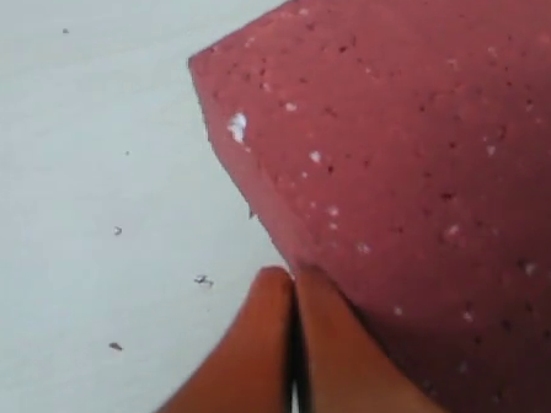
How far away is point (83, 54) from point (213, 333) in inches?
4.63

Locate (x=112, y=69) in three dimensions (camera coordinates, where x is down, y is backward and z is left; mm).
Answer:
(-53, -233, 63)

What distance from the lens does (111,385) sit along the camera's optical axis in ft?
0.662

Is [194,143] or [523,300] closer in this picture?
[523,300]

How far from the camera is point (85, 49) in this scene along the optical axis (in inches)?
9.23

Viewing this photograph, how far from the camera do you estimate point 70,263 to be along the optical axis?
21.1 cm

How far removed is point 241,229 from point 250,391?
0.145 metres

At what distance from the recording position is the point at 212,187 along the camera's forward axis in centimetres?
22.4

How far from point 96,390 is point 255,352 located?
0.132 metres

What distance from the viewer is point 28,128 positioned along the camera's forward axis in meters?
0.223

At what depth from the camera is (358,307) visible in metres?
0.108

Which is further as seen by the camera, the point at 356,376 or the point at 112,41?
the point at 112,41

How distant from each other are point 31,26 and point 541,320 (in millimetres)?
212

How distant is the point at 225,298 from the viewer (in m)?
0.213

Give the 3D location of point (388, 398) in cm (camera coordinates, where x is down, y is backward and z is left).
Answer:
(2.3, -7.5, -1.3)

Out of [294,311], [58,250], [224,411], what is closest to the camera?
[224,411]

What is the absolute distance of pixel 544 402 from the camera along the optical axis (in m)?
0.101

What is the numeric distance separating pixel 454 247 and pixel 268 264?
116 mm

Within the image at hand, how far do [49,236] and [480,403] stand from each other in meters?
0.158

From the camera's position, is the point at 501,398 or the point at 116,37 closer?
the point at 501,398

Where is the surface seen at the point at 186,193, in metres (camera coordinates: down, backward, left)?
(-0.005, -0.222, 0.033)

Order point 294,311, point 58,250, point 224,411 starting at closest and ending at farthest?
point 224,411 < point 294,311 < point 58,250

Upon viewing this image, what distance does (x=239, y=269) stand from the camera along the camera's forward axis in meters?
0.216
